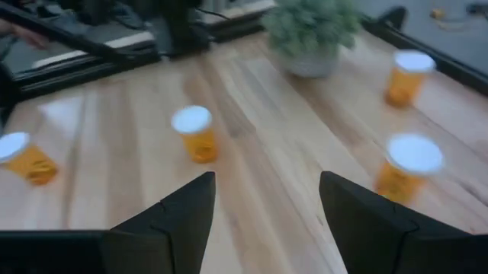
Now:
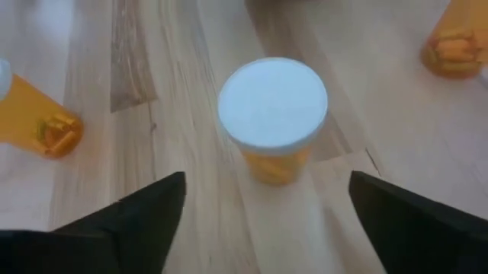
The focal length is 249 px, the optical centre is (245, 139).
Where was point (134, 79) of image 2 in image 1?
[239, 122]
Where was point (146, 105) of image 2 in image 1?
[251, 134]
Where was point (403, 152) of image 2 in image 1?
[390, 137]
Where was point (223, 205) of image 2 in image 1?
[313, 170]
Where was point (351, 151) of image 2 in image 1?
[366, 140]
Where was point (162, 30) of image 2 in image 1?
[245, 98]
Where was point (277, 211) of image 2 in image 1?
[340, 168]
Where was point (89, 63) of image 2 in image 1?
hidden
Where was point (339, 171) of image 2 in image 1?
[364, 149]
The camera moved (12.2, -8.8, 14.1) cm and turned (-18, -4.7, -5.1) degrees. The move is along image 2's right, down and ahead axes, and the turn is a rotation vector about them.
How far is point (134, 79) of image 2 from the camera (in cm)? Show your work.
Same point in image 1: (239, 122)
Lens distortion: small
Without the rotation = (239, 122) rotated by (18, 4.7, 5.1) degrees = (265, 39)
Parallax in x = 265 - 134 = 131 px
Pixels from centre = 265 - 245 = 20 px
Depth = (focal length · move right - pixels from centre · move ahead) / parallax = (249 · 12.2 - 20 · 14.1) / 131 = (3037.8 - 282) / 131 = 2755.8 / 131 = 21.0 cm
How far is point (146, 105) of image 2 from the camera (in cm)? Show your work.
Same point in image 1: (251, 134)
Lens distortion: small
Without the rotation = (251, 134) rotated by (18, 4.7, 5.1) degrees = (277, 54)
Parallax in x = 277 - 146 = 131 px
Pixels from centre = 277 - 245 = 32 px
Depth = (focal length · move right - pixels from centre · move ahead) / parallax = (249 · 12.2 - 32 · 14.1) / 131 = (3037.8 - 451.2) / 131 = 2586.6 / 131 = 19.7 cm
